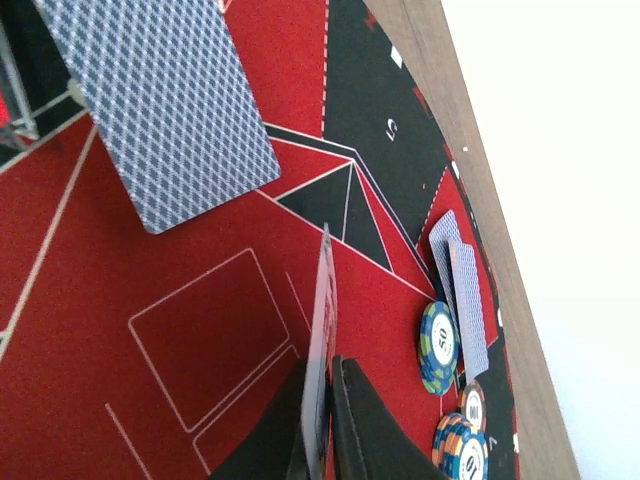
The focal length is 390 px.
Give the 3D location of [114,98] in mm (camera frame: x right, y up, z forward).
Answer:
(-49, 34, 93)

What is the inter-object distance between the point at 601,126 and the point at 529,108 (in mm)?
59

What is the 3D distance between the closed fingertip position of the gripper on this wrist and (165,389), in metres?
0.041

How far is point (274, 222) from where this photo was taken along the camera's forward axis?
5.42 inches

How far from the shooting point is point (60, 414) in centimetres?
8.1

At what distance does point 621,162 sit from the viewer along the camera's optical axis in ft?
1.082

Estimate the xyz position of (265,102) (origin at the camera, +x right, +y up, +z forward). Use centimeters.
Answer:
(-1.9, 5.1, 14.3)

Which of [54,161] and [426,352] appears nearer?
[54,161]

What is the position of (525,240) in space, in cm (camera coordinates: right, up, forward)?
(21.6, -0.1, 40.4)

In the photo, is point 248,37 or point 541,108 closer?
point 248,37

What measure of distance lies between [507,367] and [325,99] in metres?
0.262

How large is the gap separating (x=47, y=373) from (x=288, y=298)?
7.3 centimetres

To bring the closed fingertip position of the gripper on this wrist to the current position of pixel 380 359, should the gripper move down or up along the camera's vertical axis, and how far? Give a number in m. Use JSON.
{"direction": "down", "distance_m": 0.019}

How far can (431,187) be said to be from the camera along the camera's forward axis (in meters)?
0.248

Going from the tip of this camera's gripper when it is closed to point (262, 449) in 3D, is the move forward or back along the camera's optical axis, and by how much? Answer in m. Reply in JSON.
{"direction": "back", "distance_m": 0.041}

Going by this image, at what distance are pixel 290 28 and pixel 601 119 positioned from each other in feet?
0.979

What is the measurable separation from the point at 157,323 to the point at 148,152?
4.4 centimetres

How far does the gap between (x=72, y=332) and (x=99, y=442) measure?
1.00 inches

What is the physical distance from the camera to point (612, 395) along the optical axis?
42.8 cm

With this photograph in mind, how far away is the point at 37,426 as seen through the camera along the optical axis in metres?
0.078

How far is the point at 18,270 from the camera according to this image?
0.080m

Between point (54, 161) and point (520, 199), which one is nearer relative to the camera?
point (54, 161)

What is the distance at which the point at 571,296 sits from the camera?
404 mm

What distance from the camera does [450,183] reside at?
27.5cm

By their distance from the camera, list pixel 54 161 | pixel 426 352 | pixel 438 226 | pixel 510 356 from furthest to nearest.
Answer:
pixel 510 356, pixel 438 226, pixel 426 352, pixel 54 161

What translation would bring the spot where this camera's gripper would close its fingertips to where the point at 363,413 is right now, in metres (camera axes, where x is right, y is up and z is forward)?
(0.006, 0.006, -0.031)

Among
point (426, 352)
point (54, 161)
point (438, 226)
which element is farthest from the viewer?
point (438, 226)
